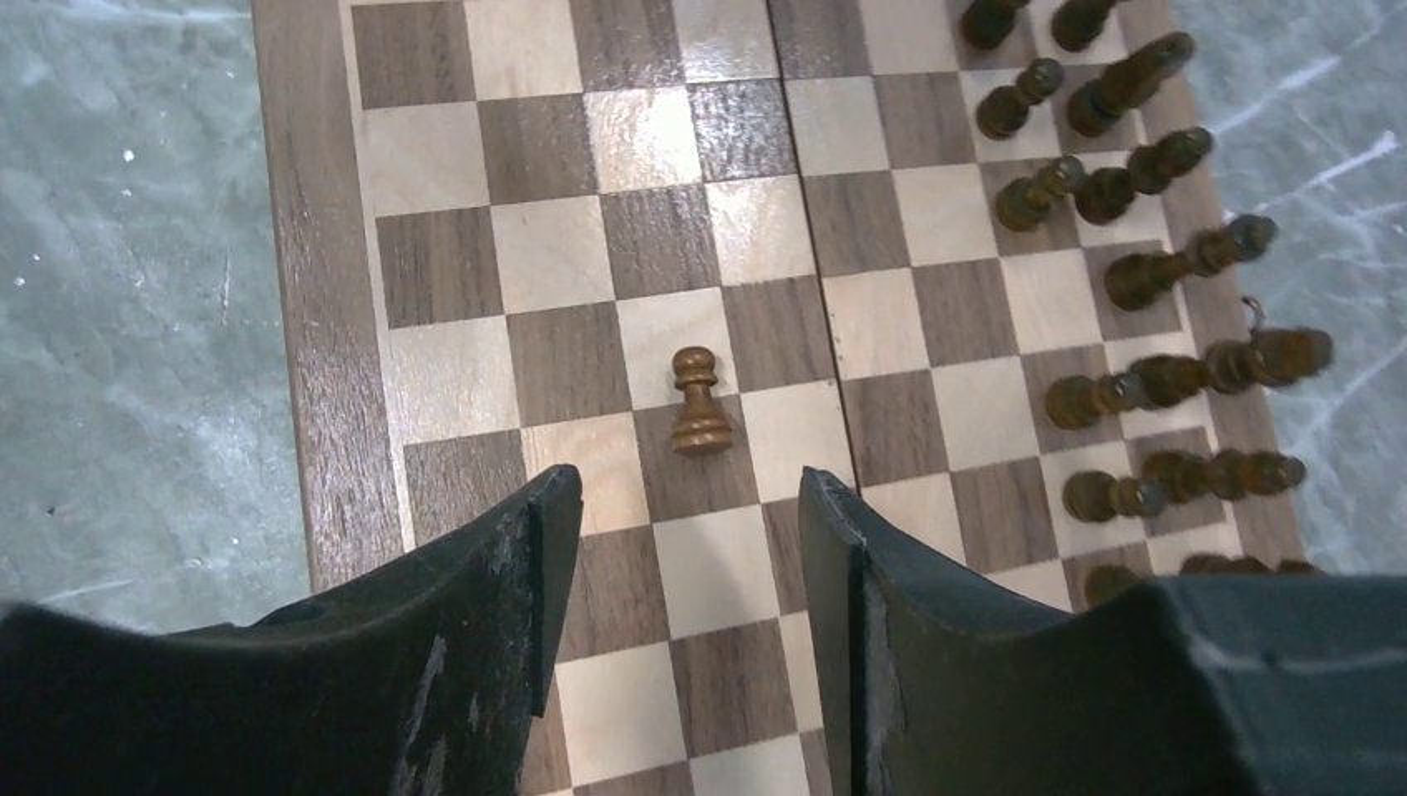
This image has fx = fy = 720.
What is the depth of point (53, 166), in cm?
20.1
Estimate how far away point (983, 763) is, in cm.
5.6
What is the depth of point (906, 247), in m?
0.215
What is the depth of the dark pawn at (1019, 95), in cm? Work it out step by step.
True span ~ 2.8 cm
Edge pixels: (982, 133), (1054, 61)
Apparent span = sqrt((1054 - 982)**2 + (133 - 61)**2) = 102 px
Depth = focal length * true span / apparent span = 720 * 2.8 / 102 = 19.8 cm
